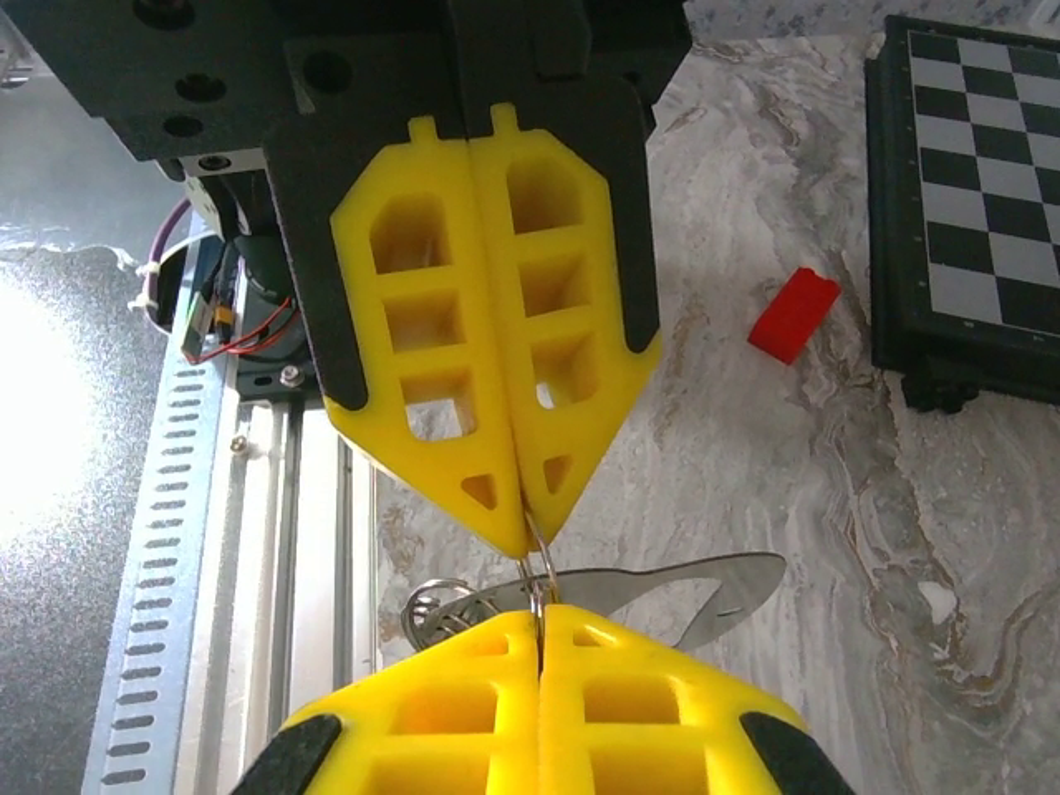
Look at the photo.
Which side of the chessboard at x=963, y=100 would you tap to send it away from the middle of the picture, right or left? left
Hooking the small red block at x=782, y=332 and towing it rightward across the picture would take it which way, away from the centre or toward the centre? away from the centre
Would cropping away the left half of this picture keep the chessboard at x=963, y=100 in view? yes
